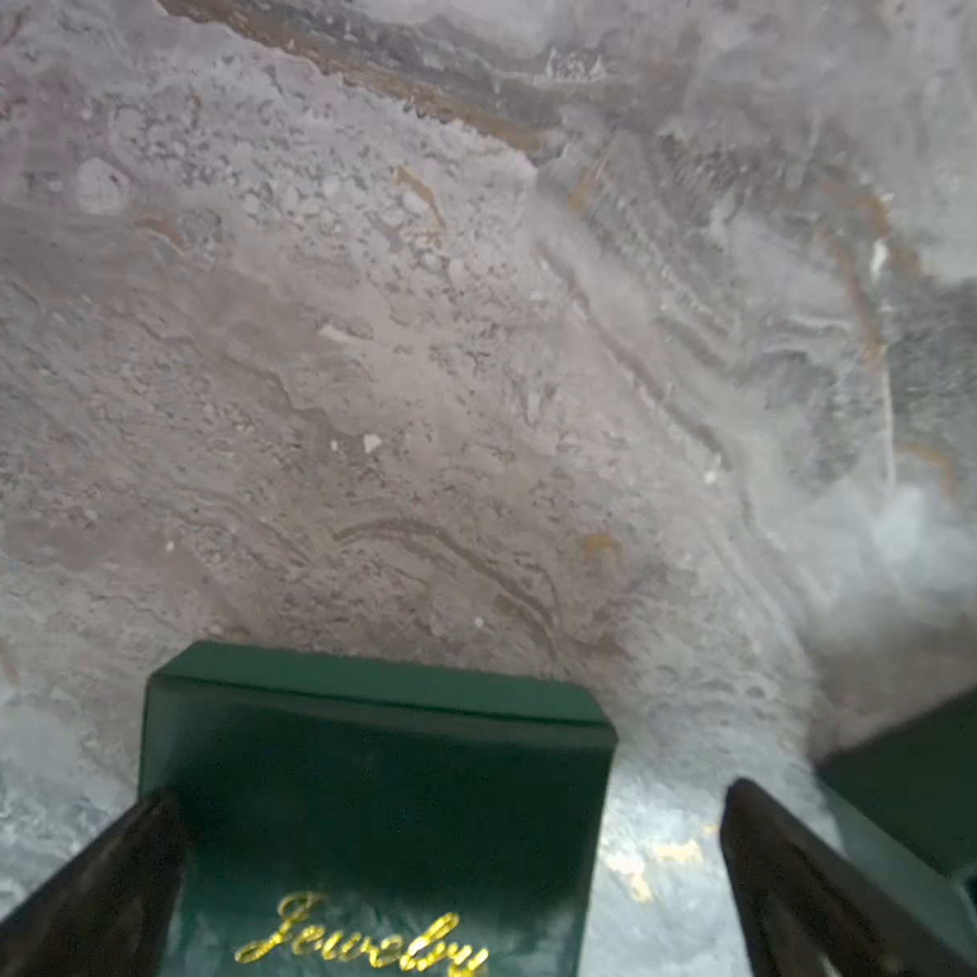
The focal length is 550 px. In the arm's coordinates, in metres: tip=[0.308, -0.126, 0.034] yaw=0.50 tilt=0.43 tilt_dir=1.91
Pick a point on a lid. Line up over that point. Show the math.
Lid: pixel (375, 786)
Spot straight below the gripper: (450, 809)
Error right in the image ≈ -0.013 m
Error up in the image ≈ 0.005 m
Image right, in the arm's axes = (cos(yaw), sin(yaw)) = (cos(0.50), sin(0.50)) = (0.878, 0.479)
Image up, in the arm's axes = (-sin(yaw), cos(yaw)) = (-0.479, 0.878)
Move = error right · image right + error up · image up = -0.013 · (0.878, 0.479) + 0.005 · (-0.479, 0.878) = (-0.014, -0.002) m
Target = tip + move = (0.308, -0.126) + (-0.014, -0.002) = (0.294, -0.128) m
Distance to move = √((-0.014)² + (-0.002)²) = 0.014 m
Already lined up (within 0.02 m)? 0.014 < 0.02, so yes
